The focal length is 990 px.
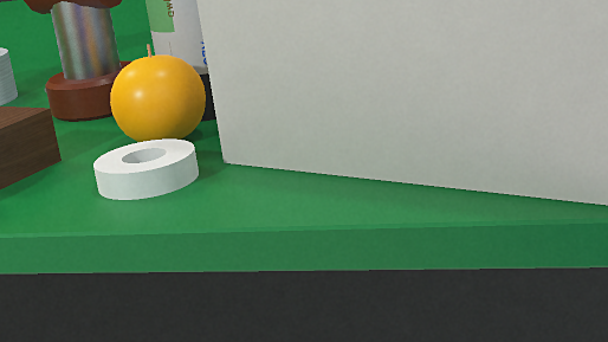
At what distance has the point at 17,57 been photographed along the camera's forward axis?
1.239 metres

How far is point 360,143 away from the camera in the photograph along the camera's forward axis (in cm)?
63.0

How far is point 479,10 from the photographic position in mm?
550

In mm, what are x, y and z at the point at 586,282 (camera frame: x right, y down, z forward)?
(482, 189, 1740)

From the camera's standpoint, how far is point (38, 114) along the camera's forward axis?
749 millimetres

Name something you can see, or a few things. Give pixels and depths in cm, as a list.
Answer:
- block [6, 146]: 72.5 cm

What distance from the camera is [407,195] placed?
0.603 metres

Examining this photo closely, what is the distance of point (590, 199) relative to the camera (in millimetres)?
551

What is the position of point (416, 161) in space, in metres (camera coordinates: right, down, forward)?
(0.069, -0.006, 0.609)

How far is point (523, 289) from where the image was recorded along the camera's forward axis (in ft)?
5.815

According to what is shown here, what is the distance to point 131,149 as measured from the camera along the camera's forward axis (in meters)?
0.707
